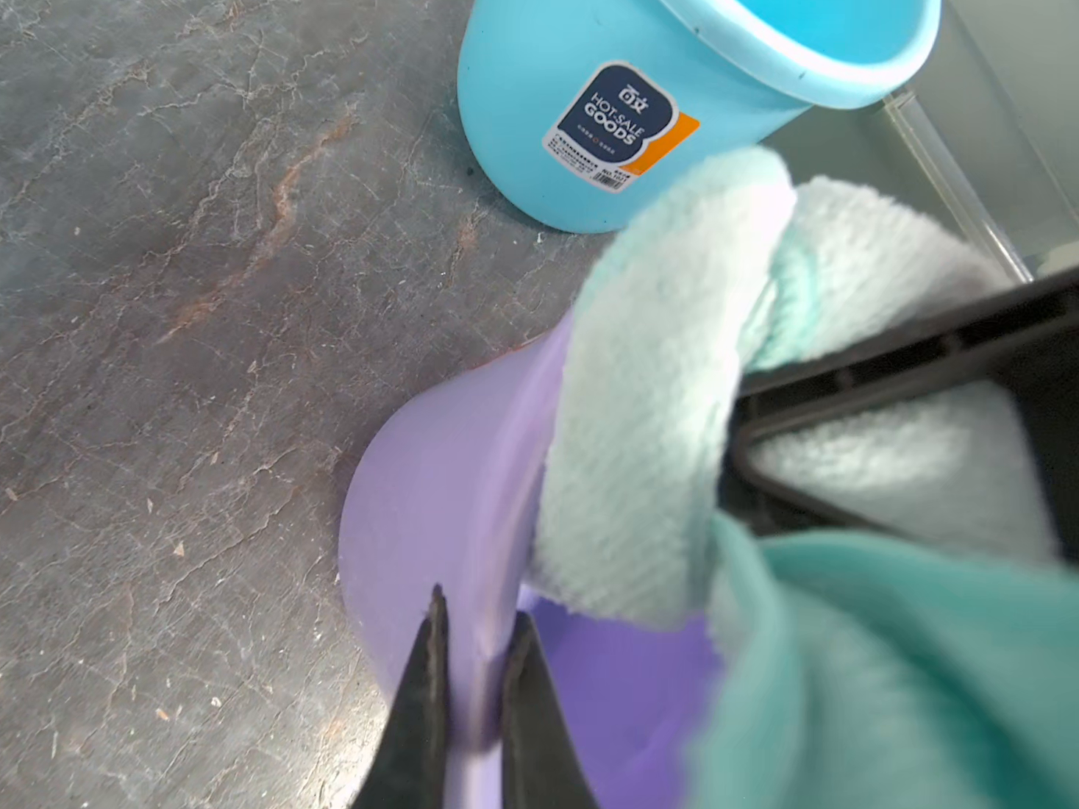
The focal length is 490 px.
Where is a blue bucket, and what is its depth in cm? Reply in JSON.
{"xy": [638, 60], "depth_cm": 20.6}
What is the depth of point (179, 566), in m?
0.23
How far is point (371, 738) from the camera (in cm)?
24.7
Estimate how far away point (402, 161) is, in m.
0.32
